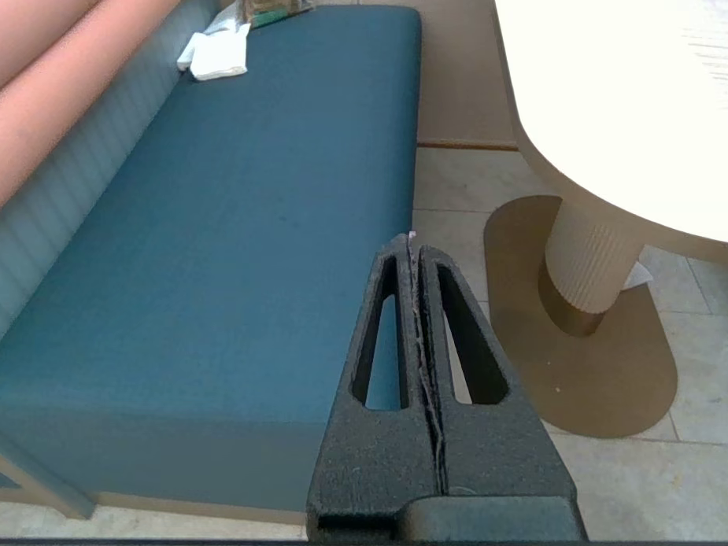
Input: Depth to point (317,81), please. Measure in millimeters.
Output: I'd say 1060 millimeters.
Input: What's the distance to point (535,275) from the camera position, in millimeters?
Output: 1287 millimeters.
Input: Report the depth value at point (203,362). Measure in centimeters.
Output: Its depth is about 61 centimeters.
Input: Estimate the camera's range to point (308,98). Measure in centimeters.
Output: 101 centimeters, roughly.
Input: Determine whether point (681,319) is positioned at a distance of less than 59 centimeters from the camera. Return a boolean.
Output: False
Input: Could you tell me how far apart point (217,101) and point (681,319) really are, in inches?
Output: Estimated: 45 inches.
